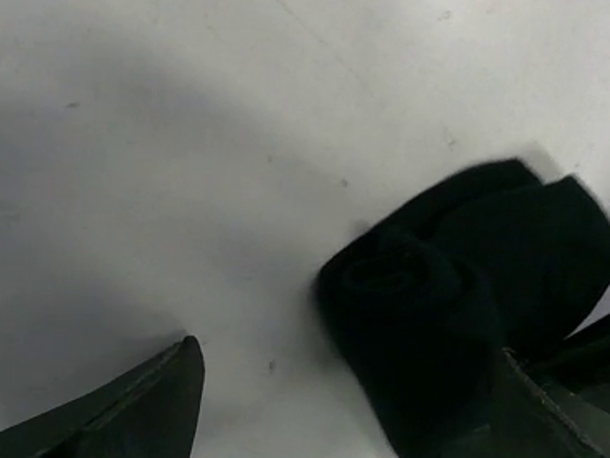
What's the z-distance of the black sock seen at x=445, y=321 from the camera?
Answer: Maybe 6.4 in.
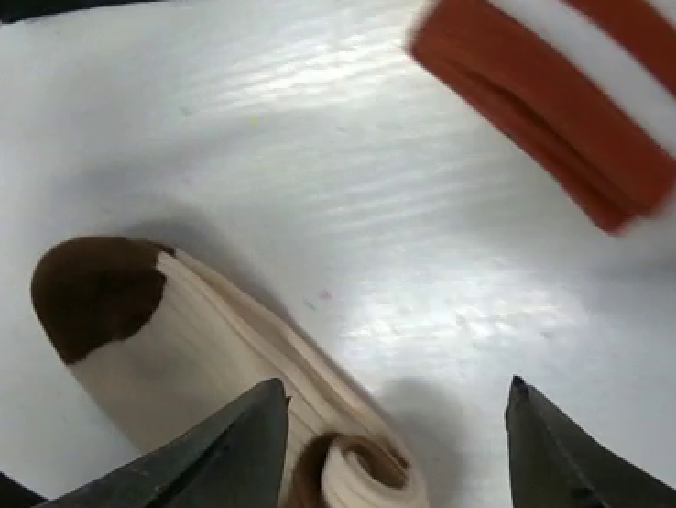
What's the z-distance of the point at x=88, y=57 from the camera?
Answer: Maybe 9.1 in.
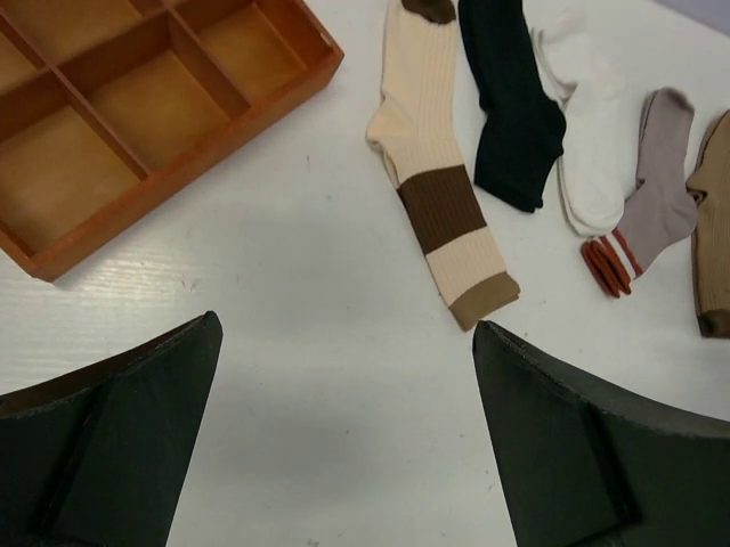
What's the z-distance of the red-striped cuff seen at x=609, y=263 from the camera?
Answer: Maybe 18.5 in.
